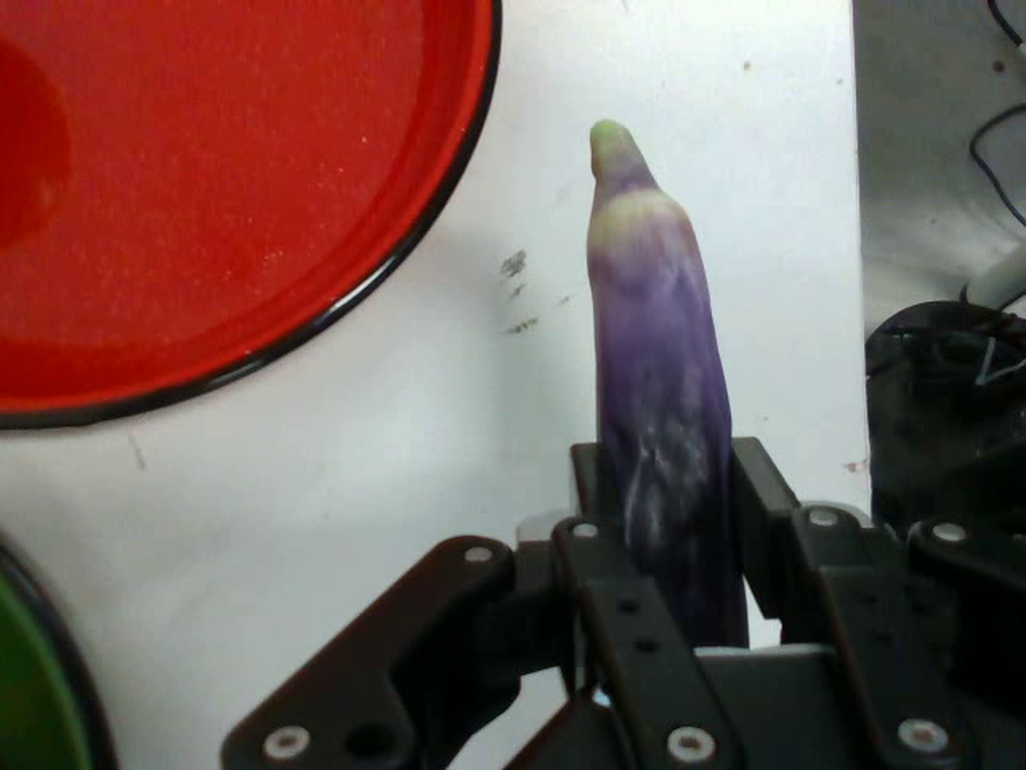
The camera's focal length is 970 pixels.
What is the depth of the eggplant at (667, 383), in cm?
18.9
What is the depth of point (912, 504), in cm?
78.1
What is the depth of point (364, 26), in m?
0.309
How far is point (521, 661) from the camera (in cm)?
14.7
